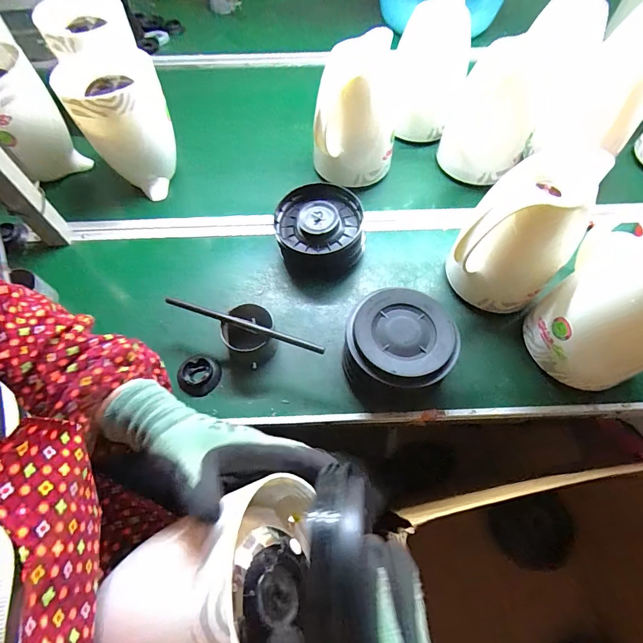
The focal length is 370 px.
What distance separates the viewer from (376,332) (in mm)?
464

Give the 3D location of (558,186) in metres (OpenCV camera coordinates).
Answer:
(0.288, -0.163, 0.450)

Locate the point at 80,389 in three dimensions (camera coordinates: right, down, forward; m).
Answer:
(-0.188, 0.053, 0.289)

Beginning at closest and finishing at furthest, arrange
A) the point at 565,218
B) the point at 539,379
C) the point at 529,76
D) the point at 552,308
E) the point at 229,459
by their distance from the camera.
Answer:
the point at 229,459 < the point at 565,218 < the point at 552,308 < the point at 539,379 < the point at 529,76

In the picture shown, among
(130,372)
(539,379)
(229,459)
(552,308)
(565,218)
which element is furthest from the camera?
(539,379)

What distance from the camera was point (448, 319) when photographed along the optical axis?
1.541ft

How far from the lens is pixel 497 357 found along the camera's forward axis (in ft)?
1.812

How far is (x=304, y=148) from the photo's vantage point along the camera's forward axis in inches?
25.87

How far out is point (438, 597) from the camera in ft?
2.232

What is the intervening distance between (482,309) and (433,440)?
425 millimetres

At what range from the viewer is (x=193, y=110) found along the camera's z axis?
2.141 ft

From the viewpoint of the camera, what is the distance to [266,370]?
52.7 centimetres

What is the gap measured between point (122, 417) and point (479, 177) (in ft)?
2.169

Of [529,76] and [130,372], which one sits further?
[529,76]

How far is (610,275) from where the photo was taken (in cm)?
41.8

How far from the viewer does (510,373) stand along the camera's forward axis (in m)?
0.546

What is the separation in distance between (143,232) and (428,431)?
72.4 cm

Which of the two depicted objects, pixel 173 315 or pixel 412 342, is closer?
pixel 412 342

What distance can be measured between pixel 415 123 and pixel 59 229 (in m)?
0.596

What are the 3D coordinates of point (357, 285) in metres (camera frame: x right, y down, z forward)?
(0.057, -0.058, 0.586)

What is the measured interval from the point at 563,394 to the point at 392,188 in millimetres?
439

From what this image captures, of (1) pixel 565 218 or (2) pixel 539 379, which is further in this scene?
(2) pixel 539 379

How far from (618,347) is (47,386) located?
0.579 m
